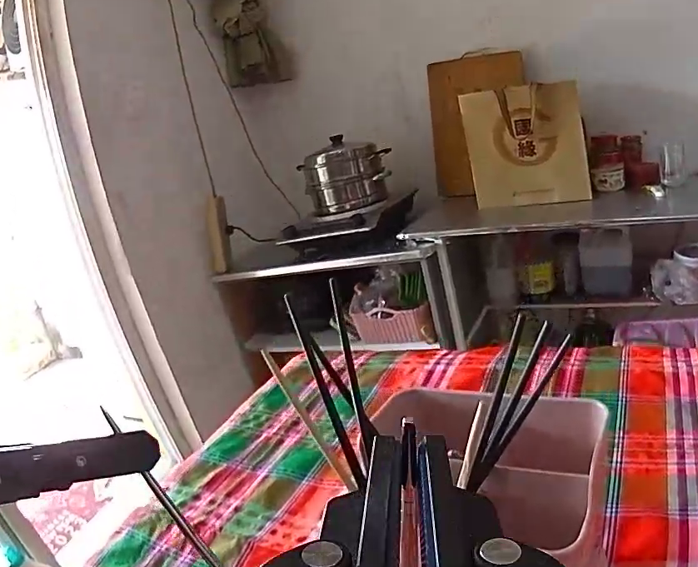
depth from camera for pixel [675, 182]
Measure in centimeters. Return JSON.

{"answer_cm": 118.9}

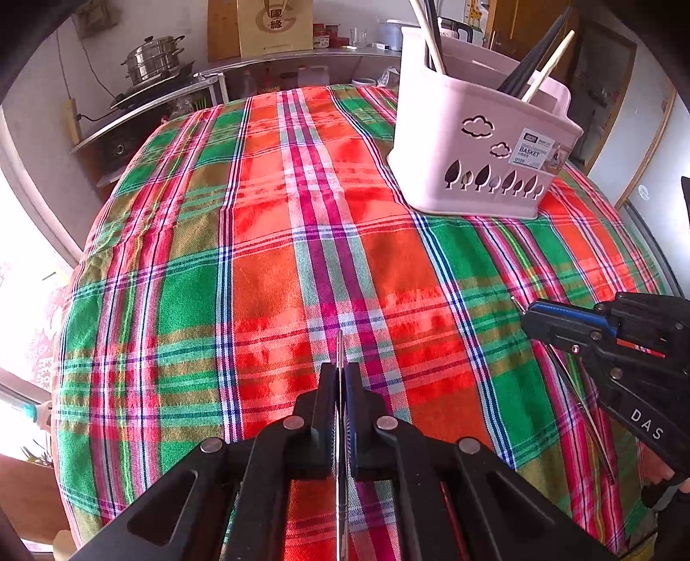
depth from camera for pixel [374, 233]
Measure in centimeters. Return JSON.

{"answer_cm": 17.4}

